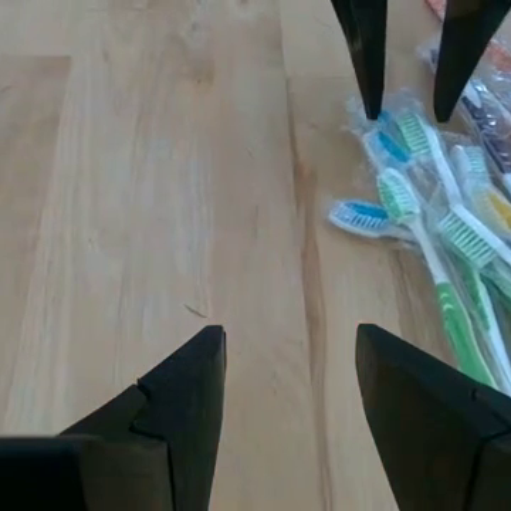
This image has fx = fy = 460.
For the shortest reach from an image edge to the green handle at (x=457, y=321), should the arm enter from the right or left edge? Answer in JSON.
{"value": "right"}
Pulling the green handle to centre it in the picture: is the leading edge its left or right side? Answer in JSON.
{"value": "left"}
